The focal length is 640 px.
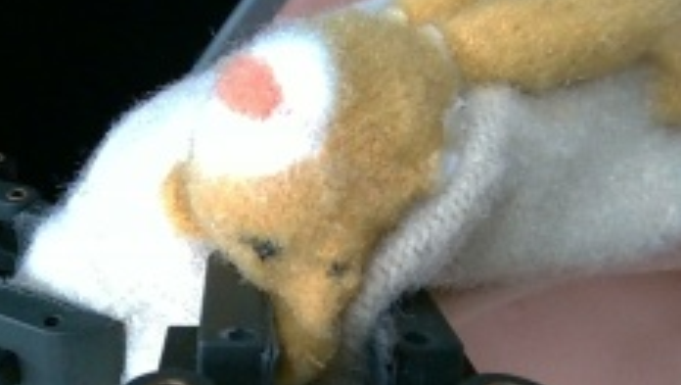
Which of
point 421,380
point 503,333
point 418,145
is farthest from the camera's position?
point 503,333

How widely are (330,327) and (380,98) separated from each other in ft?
0.12

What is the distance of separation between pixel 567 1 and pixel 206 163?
0.05 metres

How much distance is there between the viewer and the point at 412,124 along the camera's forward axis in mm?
102

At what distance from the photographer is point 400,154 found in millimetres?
103

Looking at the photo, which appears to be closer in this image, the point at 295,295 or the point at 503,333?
the point at 295,295

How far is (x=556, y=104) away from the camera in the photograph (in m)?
0.10

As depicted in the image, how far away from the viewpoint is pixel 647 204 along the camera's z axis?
10.4 cm

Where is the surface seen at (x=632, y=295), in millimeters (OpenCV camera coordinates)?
(81, 30, 194)

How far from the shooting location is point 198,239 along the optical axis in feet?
0.36

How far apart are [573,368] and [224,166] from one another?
0.15 m

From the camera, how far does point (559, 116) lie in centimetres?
9.9

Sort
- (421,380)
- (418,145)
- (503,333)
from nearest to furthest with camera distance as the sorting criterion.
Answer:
(421,380) < (418,145) < (503,333)

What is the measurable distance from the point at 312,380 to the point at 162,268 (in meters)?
0.04

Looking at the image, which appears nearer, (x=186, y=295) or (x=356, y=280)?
(x=356, y=280)

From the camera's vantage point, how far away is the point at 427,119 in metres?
0.10

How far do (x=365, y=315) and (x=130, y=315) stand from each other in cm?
5.6

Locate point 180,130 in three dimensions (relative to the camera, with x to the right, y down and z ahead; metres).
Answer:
(-0.030, -0.012, 0.118)

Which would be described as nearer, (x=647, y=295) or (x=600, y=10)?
(x=600, y=10)

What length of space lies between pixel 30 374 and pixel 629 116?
0.11 metres

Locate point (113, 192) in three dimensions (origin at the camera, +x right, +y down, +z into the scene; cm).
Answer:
(-4.3, 0.0, 11.7)

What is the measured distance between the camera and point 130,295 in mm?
123

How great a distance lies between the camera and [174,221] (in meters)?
0.11
